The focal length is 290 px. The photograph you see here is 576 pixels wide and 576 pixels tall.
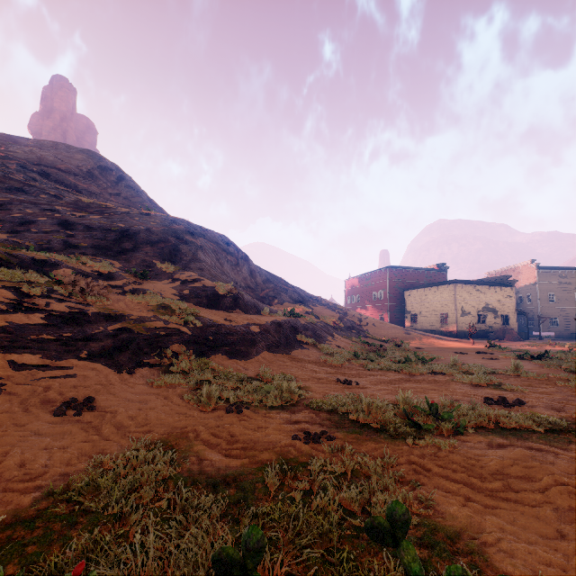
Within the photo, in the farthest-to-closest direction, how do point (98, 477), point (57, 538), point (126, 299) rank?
point (126, 299) > point (98, 477) > point (57, 538)

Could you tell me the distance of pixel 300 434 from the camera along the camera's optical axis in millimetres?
4016

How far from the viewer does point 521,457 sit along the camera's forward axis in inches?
137

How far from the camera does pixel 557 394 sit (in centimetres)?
677

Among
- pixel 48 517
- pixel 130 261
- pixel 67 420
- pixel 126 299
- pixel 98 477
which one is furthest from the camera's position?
pixel 130 261

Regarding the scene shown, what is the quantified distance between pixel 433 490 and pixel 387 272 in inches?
1897

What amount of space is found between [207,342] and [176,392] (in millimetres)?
3238

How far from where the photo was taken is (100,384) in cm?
527

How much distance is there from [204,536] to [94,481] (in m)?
1.38

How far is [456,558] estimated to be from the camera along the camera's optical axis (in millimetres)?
1923

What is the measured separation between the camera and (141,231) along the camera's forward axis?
17.4 m

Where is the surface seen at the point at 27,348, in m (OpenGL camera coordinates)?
(-4.92, -1.15, -5.44)

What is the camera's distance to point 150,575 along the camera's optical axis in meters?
1.74

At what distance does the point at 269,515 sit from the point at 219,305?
11.7m

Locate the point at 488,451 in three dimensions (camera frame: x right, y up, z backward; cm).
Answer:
(250, -204, -360)

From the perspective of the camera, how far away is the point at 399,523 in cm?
170

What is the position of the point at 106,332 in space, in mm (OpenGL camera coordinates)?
(-4447, -1092, -7062)

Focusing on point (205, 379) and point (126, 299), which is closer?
point (205, 379)

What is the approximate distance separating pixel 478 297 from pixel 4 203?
46505 mm

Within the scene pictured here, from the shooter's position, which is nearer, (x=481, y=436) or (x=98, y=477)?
(x=98, y=477)

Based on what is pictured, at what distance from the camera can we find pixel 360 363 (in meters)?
10.9

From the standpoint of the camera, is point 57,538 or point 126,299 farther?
point 126,299

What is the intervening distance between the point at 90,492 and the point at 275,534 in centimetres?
175
